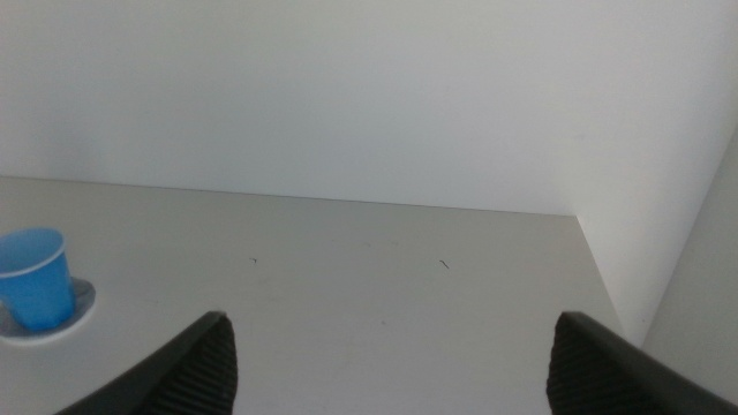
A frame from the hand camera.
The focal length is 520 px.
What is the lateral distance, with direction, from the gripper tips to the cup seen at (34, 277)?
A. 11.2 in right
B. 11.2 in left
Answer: B
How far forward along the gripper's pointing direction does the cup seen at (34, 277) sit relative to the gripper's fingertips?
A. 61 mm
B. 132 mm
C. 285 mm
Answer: C
